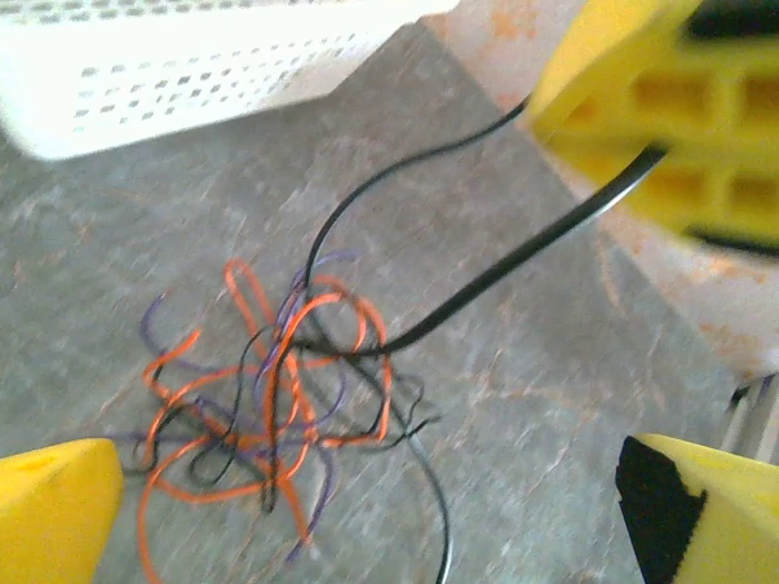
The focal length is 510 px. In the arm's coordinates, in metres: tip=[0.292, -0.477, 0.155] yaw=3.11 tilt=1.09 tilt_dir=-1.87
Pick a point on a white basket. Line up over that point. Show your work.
White basket: at (88, 57)
Where the gripper would land: (212, 534)
Gap right in the picture ≈ -0.079 m
Gap up in the picture ≈ 0.120 m
Picture right, in the arm's axes = (cos(yaw), sin(yaw)) = (cos(3.11), sin(3.11)) = (-1.000, 0.032)
Picture up, in the arm's axes = (-sin(yaw), cos(yaw)) = (-0.032, -1.000)
Move = gap right × picture right + gap up × picture up = -0.079 × (-1.000, 0.032) + 0.120 × (-0.032, -1.000) = (0.075, -0.123) m
New position = tip + move = (0.292, -0.477) + (0.075, -0.123) = (0.367, -0.600) m
Length of the move = √(0.075² + (-0.123)²) = 0.144 m
Lined up before moving (within 0.02 m)? 0.144 ≥ 0.02, so no
